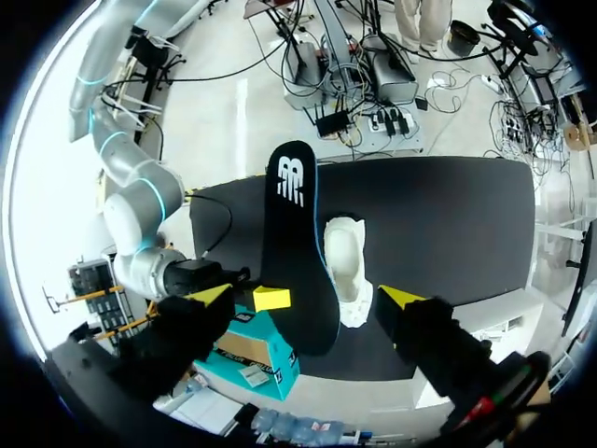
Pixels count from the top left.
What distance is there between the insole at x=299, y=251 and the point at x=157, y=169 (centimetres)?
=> 31.4 cm.
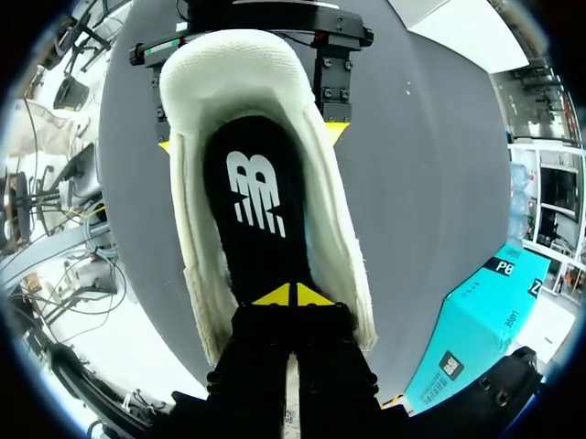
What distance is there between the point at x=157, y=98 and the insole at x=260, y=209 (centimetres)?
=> 10.2 cm.
